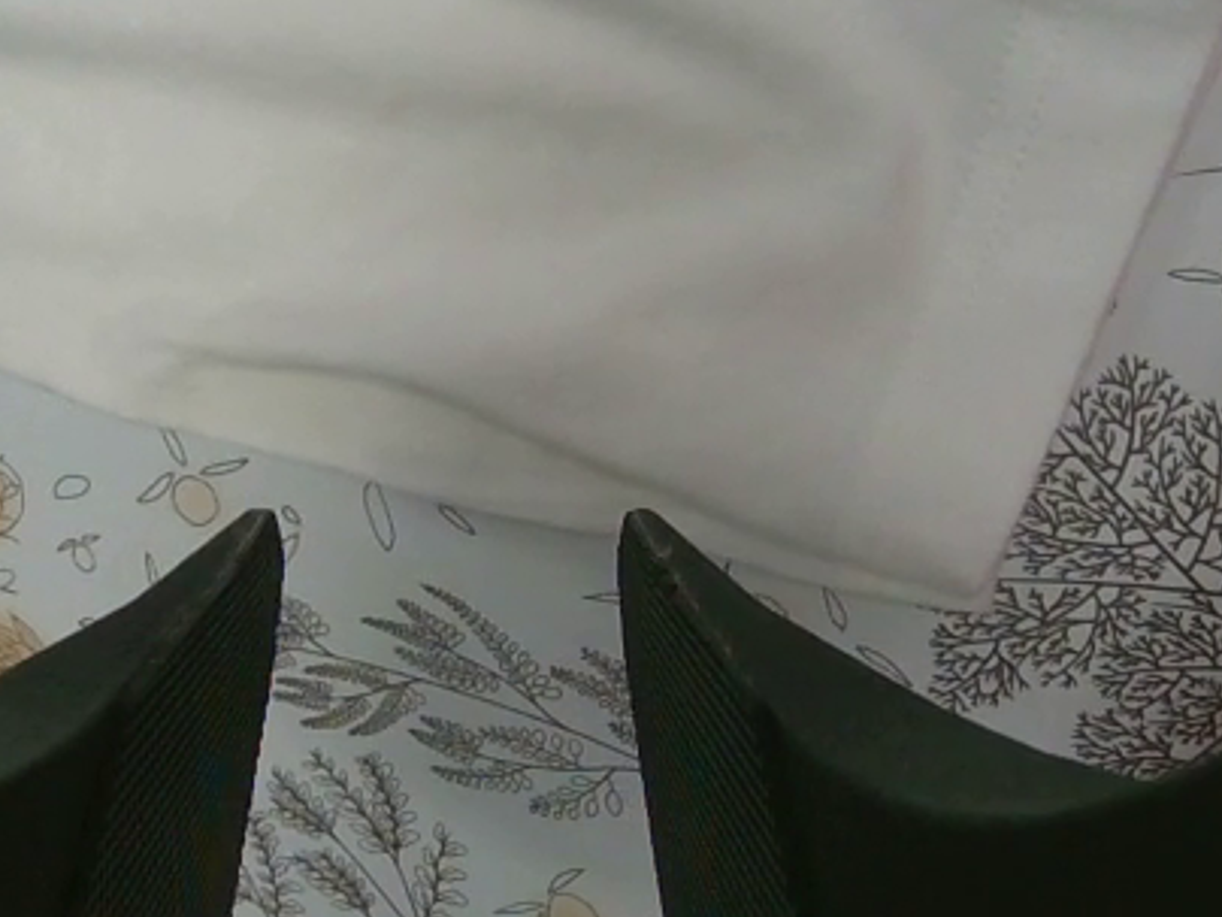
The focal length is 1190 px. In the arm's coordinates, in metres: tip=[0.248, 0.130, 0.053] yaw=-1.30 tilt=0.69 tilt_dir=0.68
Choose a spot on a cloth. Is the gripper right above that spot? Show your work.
Cloth: at (561, 83)
Spot straight below the gripper: (532, 440)
Offset right in the picture ≈ 0.004 m
Offset up in the picture ≈ 0.055 m
Picture right, in the arm's axes = (cos(yaw), sin(yaw)) = (cos(-1.30), sin(-1.30)) = (0.267, -0.964)
Picture up, in the arm's axes = (-sin(yaw), cos(yaw)) = (0.964, 0.267)
Move = offset right · picture right + offset up · picture up = 0.004 · (0.267, -0.964) + 0.055 · (0.964, 0.267) = (0.054, 0.011) m
Target = tip + move = (0.248, 0.130) + (0.054, 0.011) = (0.302, 0.141) m
Length of the move = √(0.054² + 0.011²) = 0.055 m
Lined up (within 0.02 m)? 0.055 ≥ 0.02, so no
